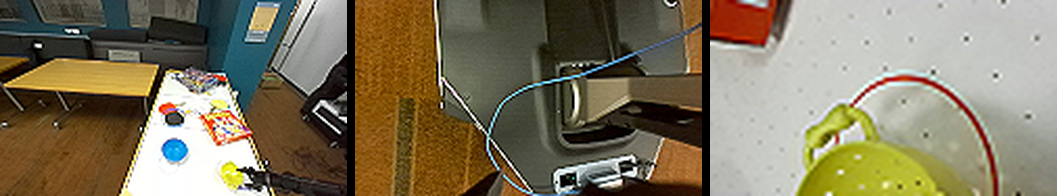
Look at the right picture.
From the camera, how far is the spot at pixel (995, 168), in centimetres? 15.8 cm.
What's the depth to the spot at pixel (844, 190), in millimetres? 190 mm.
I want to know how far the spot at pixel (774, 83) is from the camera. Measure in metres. 0.300 m.
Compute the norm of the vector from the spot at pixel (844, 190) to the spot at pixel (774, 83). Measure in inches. 5.8 in.
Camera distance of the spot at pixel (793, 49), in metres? 0.282 m.
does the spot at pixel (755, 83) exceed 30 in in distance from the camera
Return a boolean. False
